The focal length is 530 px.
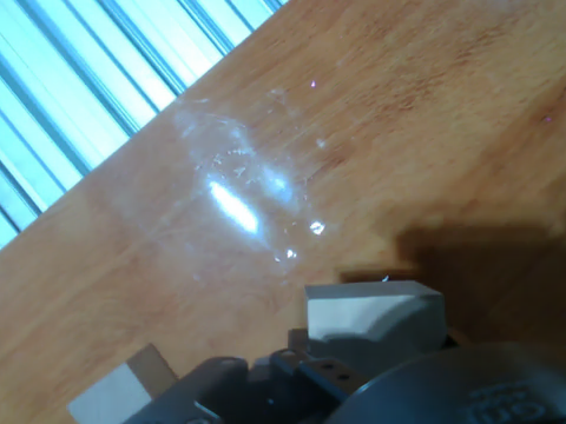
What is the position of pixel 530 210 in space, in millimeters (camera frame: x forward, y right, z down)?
(372, 171, -1)

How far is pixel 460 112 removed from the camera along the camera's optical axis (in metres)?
0.374

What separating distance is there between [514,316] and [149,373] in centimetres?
25.4

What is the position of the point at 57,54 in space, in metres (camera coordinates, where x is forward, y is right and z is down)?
(0.393, -0.166, -0.115)

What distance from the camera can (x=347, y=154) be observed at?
0.379 meters

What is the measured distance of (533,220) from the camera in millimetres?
372

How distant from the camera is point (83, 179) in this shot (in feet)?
1.281

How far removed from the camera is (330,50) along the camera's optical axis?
0.379 metres

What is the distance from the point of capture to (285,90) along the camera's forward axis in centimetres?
38.1

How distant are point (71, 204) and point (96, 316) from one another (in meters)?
0.084

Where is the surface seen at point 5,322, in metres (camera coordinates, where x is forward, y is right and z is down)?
(0.394, -0.205, 0.081)

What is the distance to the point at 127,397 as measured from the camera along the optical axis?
0.337 m

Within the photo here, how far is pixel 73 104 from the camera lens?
1.287 ft

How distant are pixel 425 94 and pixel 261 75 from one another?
4.59 inches

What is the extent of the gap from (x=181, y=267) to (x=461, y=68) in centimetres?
24.4

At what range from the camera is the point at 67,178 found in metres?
0.393

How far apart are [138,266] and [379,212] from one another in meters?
0.178

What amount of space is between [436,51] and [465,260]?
0.148 m
